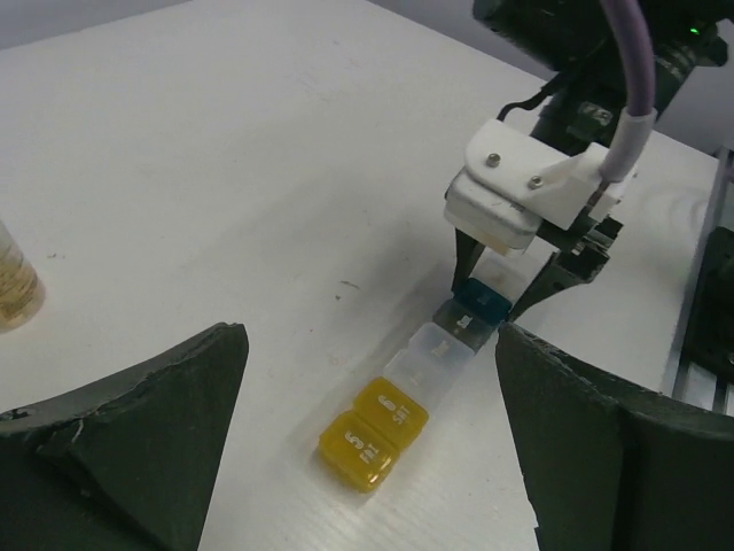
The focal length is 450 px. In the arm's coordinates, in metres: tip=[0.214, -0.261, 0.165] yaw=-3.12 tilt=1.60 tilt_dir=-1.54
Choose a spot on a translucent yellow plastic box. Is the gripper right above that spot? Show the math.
Translucent yellow plastic box: pixel (373, 431)
Spot straight below the gripper: (330, 465)
Offset right in the picture ~ 0.022 m
Offset up in the picture ~ 0.018 m
Picture right, in the arm's axes = (cos(yaw), sin(yaw)) = (cos(-3.12), sin(-3.12)) = (-1.000, -0.022)
Picture up, in the arm's axes = (-sin(yaw), cos(yaw)) = (0.022, -1.000)
Move = offset right * picture right + offset up * picture up = 0.022 * (-1.000, -0.022) + 0.018 * (0.022, -1.000) = (-0.022, -0.018) m
Goal = tip + move = (0.214, -0.261) + (-0.022, -0.018) = (0.192, -0.279) m
Distance to move = sqrt((-0.022)**2 + (-0.018)**2) = 0.028 m
Lined up (within 0.02 m)? 0.028 >= 0.02, so no
